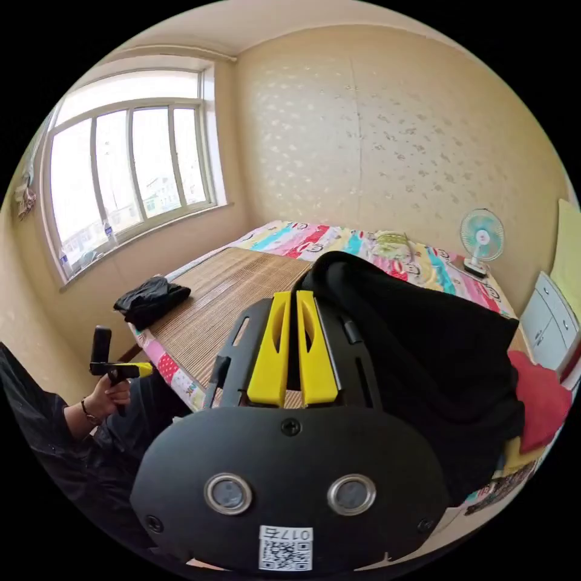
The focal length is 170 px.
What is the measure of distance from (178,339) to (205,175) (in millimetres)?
1816

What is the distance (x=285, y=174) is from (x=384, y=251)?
3.985 feet

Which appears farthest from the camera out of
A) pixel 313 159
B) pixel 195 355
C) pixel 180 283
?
pixel 313 159

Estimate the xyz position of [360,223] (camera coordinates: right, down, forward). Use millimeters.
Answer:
(642, -676, 1410)

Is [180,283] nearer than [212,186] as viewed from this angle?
Yes

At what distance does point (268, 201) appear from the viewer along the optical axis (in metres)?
1.716

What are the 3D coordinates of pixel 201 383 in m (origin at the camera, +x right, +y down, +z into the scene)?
(-0.260, 0.253, 0.419)

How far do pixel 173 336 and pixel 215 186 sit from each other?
5.690ft

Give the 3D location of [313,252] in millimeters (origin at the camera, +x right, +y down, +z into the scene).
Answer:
(153, -294, 1098)

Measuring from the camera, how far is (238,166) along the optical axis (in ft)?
5.074

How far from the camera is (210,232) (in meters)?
1.574

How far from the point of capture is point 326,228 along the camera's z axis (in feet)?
4.936

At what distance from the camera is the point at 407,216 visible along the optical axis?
1.165 m

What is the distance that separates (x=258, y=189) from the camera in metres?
1.676

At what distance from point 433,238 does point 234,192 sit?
6.757ft

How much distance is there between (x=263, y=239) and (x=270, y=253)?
0.323m

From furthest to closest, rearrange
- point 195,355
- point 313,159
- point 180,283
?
point 313,159
point 180,283
point 195,355

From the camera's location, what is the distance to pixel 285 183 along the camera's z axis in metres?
1.514

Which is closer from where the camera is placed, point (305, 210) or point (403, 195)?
point (403, 195)

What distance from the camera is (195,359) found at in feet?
1.593

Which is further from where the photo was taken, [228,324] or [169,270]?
[169,270]

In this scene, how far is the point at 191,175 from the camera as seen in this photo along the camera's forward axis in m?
1.341

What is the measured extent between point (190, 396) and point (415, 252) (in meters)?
1.561
